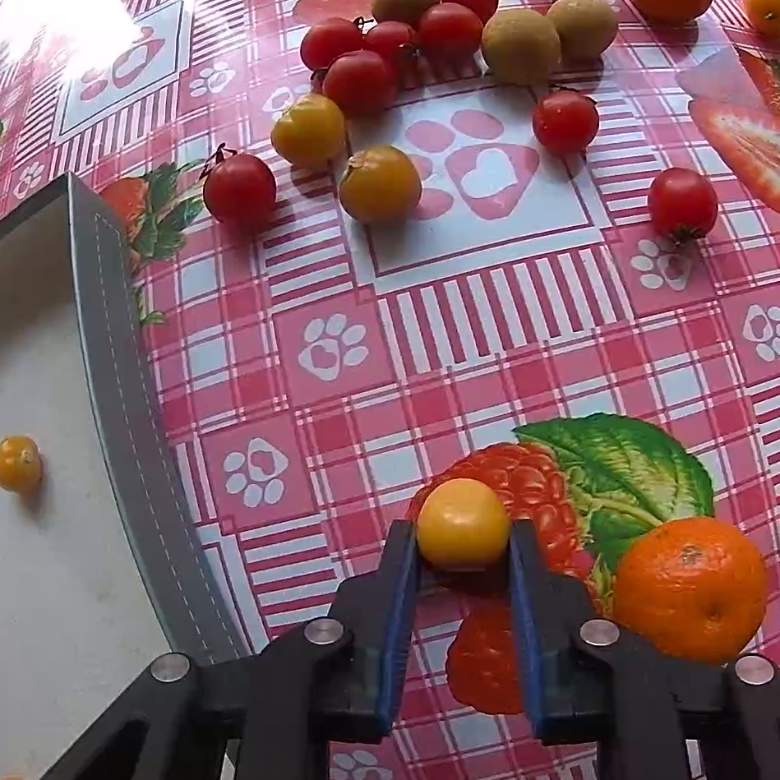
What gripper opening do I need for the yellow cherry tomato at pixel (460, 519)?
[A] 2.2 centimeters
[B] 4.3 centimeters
A
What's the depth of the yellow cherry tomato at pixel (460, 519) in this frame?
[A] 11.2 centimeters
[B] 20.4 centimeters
A
